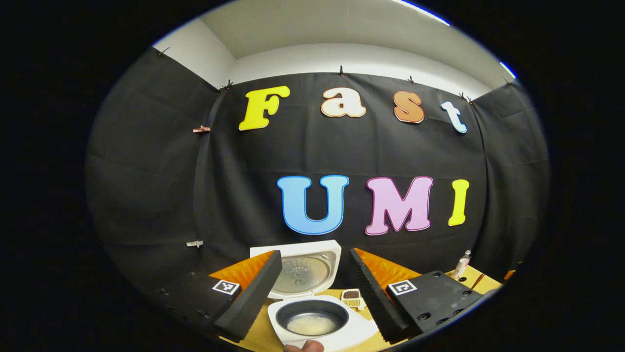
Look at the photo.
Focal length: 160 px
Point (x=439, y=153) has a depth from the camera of 57.1 centimetres.
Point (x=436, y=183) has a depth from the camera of 57.4 centimetres.
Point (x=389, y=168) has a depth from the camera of 63.6 centimetres.
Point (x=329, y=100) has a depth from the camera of 70.8 centimetres.
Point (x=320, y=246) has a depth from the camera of 34.2 centimetres.
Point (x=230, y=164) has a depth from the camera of 73.1 centimetres.
